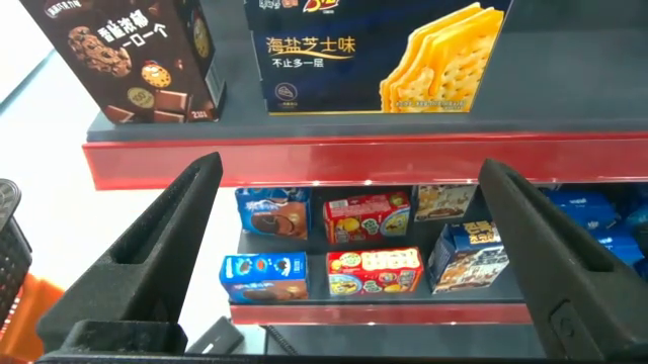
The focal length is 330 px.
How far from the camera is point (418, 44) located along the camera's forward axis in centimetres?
21.8

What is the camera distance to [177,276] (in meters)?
0.091

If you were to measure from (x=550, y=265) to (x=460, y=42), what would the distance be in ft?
0.569

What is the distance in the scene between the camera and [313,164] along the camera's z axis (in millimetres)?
255

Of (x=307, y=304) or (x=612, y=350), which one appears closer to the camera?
(x=612, y=350)

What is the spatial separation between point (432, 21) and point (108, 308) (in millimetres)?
221

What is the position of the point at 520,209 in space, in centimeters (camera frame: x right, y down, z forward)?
(5.9, 0.7, 10.0)

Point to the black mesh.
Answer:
[8,252]

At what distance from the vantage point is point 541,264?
0.090 meters

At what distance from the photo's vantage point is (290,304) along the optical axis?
1.678ft

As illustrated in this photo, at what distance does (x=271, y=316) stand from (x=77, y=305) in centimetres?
49.4

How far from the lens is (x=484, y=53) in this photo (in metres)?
0.218

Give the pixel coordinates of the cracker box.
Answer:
[385, 56]

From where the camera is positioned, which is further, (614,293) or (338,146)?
(338,146)

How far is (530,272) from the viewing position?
0.314 ft

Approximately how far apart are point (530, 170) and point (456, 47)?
0.361ft

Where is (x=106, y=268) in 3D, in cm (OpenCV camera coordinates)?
(-5.0, 1.9, 7.6)

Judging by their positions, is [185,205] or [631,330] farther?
[185,205]

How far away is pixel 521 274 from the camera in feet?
0.327
